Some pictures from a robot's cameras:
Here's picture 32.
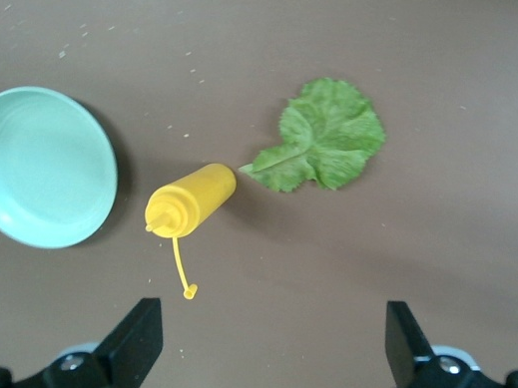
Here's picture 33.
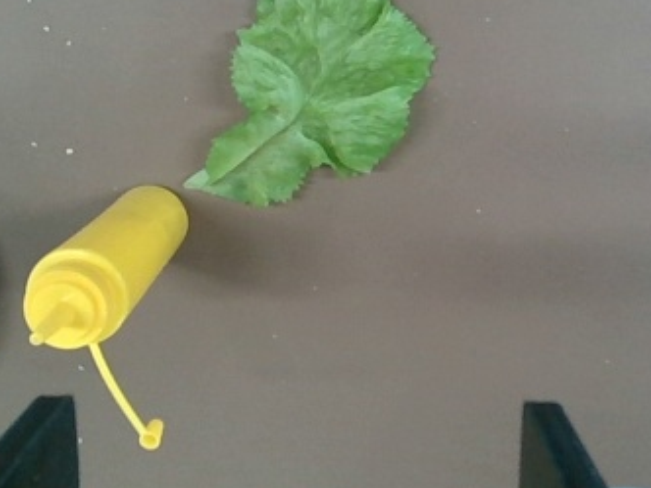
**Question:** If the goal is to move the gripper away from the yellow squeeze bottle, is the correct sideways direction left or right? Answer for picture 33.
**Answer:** right

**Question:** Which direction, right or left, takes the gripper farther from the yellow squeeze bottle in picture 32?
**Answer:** right

